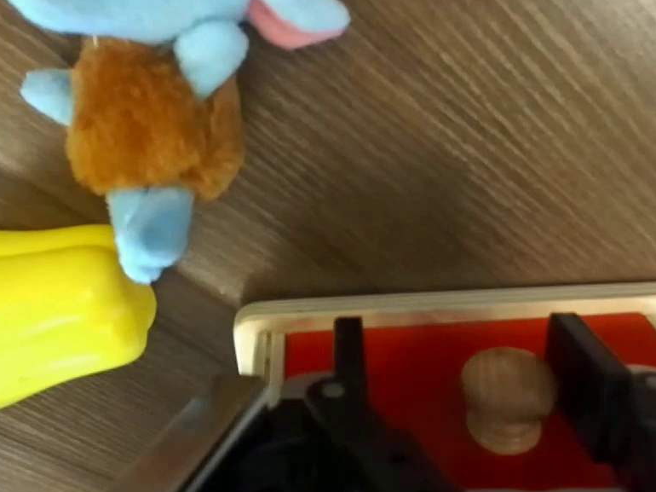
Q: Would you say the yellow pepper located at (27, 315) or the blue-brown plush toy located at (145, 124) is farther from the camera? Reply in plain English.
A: The yellow pepper is further.
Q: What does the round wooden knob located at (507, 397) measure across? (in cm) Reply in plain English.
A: Probably around 2.2cm.
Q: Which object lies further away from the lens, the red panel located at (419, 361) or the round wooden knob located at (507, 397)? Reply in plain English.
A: The red panel is the more distant one.
